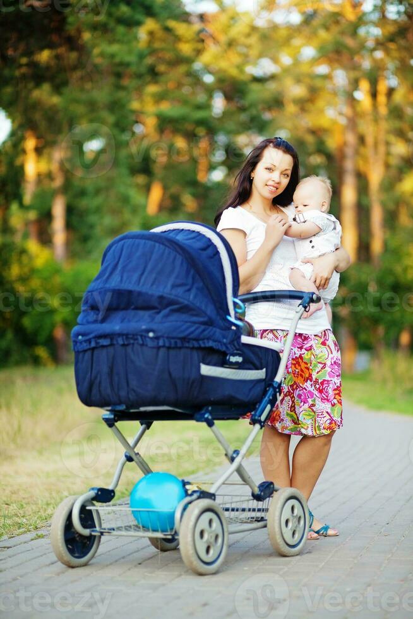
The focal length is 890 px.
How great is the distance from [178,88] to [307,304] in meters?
27.5

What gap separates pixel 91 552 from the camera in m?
4.29

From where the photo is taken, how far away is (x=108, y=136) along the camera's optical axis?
1938 centimetres

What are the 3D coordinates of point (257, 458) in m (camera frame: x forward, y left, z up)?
(8.80, -0.51, -1.47)

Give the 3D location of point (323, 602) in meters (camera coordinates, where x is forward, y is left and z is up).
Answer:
(3.54, -0.46, -1.16)

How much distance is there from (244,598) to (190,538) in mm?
352

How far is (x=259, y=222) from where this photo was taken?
4840 mm

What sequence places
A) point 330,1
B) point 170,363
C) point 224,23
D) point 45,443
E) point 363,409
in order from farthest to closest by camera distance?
point 224,23, point 330,1, point 363,409, point 45,443, point 170,363

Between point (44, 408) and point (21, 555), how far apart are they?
23.6 feet

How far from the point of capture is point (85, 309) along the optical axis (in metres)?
4.21

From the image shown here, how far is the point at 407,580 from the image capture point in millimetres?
3918

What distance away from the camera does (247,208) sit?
4.96 metres

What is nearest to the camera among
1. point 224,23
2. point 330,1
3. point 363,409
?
point 363,409

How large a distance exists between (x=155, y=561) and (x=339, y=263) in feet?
6.09

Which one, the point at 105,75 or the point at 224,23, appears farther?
the point at 224,23

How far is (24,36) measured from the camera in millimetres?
11938

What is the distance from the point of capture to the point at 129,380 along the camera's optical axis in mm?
3908

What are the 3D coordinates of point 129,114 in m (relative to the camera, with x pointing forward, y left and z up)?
(17.45, 1.50, 3.81)

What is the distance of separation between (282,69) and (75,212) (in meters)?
10.4

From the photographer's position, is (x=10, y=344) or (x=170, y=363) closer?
(x=170, y=363)

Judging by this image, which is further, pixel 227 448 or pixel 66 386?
pixel 66 386

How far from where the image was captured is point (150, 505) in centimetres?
405

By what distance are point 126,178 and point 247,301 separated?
68.3 ft
